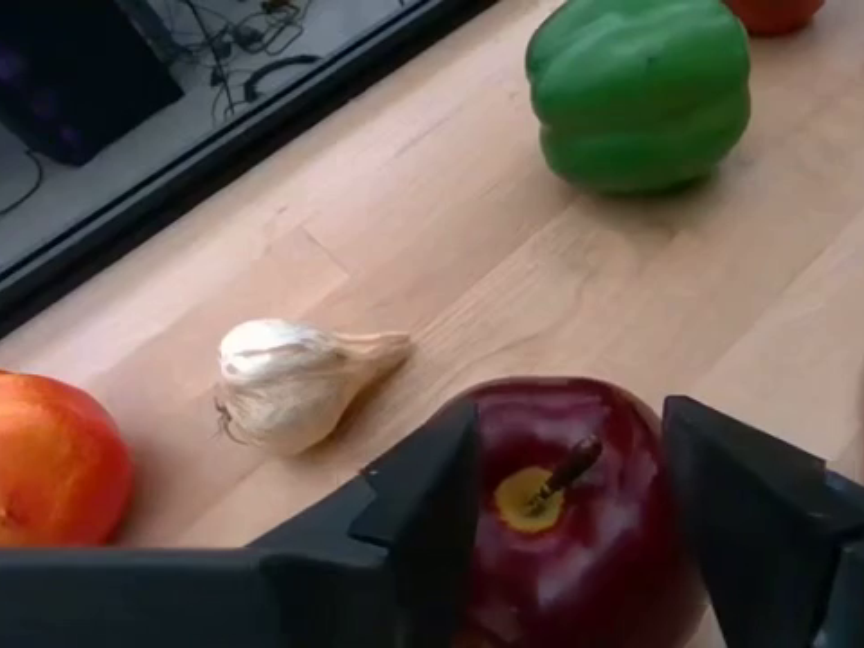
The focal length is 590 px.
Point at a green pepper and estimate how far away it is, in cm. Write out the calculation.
Position in the image: (636, 62)
Endpoints: (531, 96), (747, 96)
Size in the image = 747 - 531 = 216 px
Physical size ≈ 7.9 cm
Depth = focal length × physical size / size in the image = 590 × 7.9 / 216 = 21.6 cm
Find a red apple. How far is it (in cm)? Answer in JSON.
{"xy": [584, 582], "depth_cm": 9.9}
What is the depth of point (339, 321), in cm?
24.6
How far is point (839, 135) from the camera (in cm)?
25.0
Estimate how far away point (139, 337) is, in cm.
26.4
